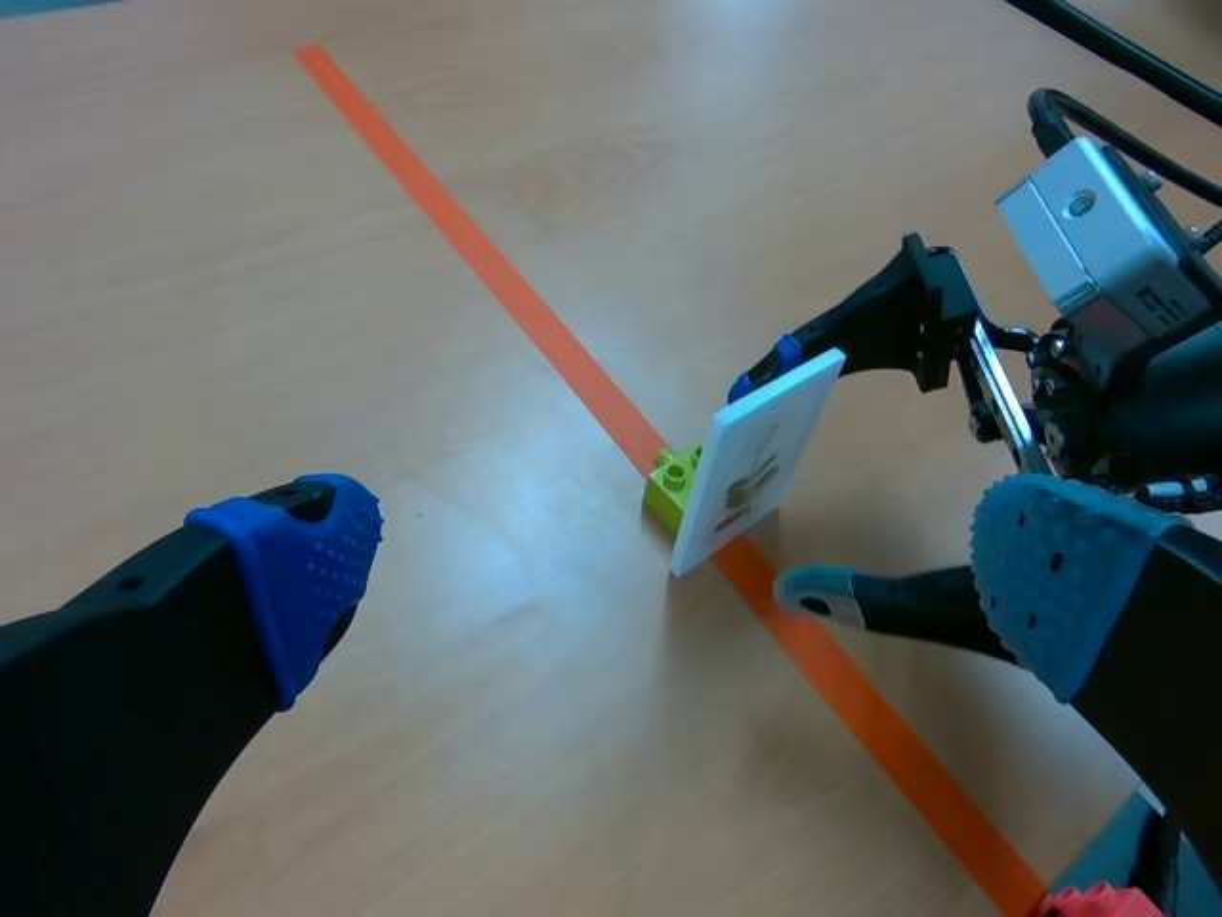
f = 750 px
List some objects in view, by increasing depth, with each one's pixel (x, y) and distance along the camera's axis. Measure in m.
white square card: [753, 449]; 0.247 m
lime green toy block: [669, 488]; 0.298 m

